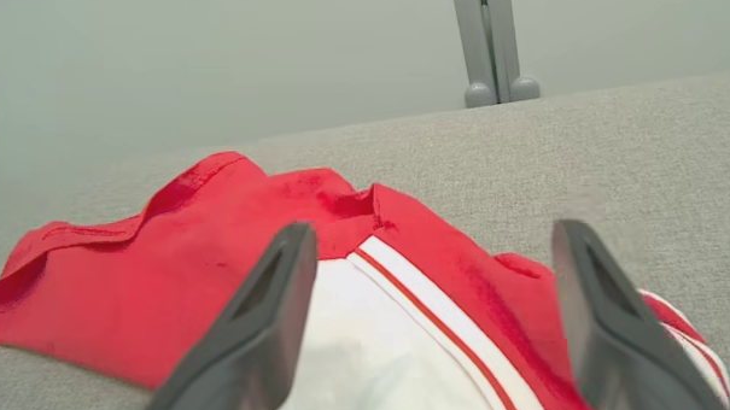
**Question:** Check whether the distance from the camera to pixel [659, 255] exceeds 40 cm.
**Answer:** No.

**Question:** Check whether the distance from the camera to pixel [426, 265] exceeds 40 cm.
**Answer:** No.

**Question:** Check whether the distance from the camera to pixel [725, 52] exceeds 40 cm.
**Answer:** Yes.

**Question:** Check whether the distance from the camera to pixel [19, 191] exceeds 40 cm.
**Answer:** Yes.

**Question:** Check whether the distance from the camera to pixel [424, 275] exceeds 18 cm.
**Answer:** Yes.

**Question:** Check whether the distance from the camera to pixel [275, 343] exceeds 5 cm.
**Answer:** Yes.

